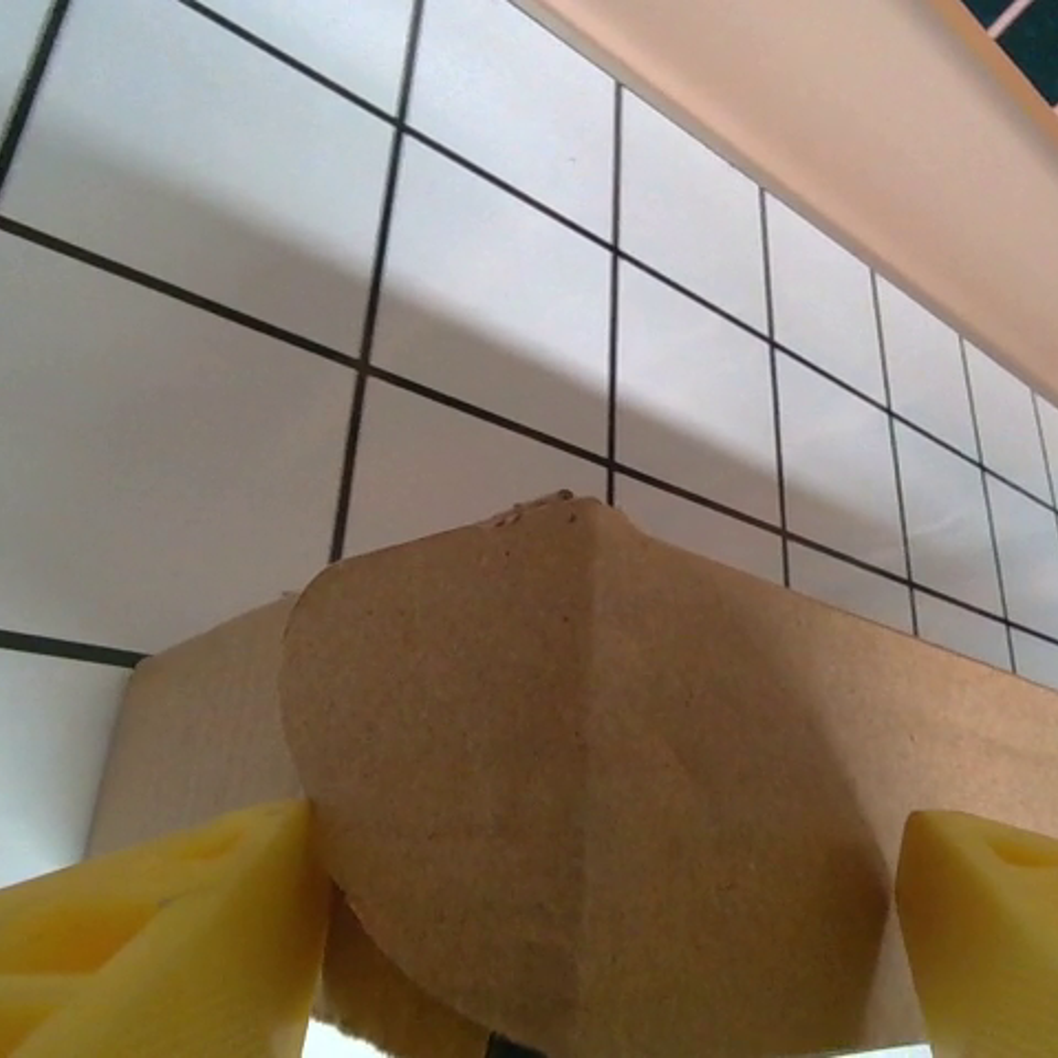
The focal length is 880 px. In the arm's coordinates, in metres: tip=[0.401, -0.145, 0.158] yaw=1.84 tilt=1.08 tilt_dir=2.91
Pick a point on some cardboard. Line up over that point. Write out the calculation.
Cardboard: pixel (616, 776)
Where the gripper would land: (617, 851)
Gap right in the image ≈ -0.015 m
Gap up in the image ≈ 0.005 m
Image right, in the arm's axes = (cos(yaw), sin(yaw)) = (cos(1.84), sin(1.84)) = (-0.266, 0.964)
Image up, in the arm's axes = (-sin(yaw), cos(yaw)) = (-0.964, -0.266)
Move = gap right * image right + gap up * image up = -0.015 * (-0.266, 0.964) + 0.005 * (-0.964, -0.266) = (-0.001, -0.016) m
Goal = tip + move = (0.401, -0.145) + (-0.001, -0.016) = (0.400, -0.161) m
Length of the move = sqrt((-0.001)^2 + (-0.016)^2) = 0.016 m
Lined up already (within 0.02 m)? 0.016 < 0.02, so yes
